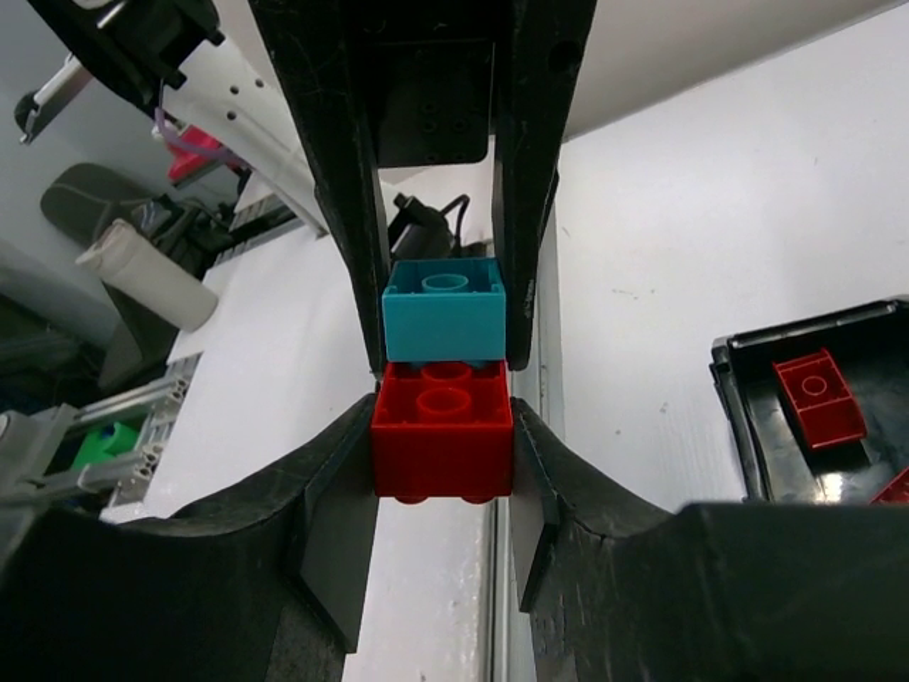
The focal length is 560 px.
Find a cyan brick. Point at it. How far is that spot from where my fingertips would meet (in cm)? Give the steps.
Where the fingertips would meet: pixel (444, 408), depth ≈ 14.9 cm
Cyan brick: pixel (445, 316), depth ≈ 14.4 cm
Forward = object depth − fingertip depth = 14.4 − 14.9 = -0.5 cm
Right of the fingertips ≈ 0.0 cm
Down from the fingertips ≈ -2.4 cm
Distance = √(forward² + right² + down²) = √((-0.5)² + 0.0² + (-2.4)²) = 2.5 cm
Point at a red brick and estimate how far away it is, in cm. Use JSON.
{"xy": [443, 434], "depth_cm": 12.2}
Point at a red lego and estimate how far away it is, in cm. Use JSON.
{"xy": [818, 397], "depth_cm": 34.0}
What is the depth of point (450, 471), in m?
0.125
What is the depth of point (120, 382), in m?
1.875
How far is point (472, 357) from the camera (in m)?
0.148
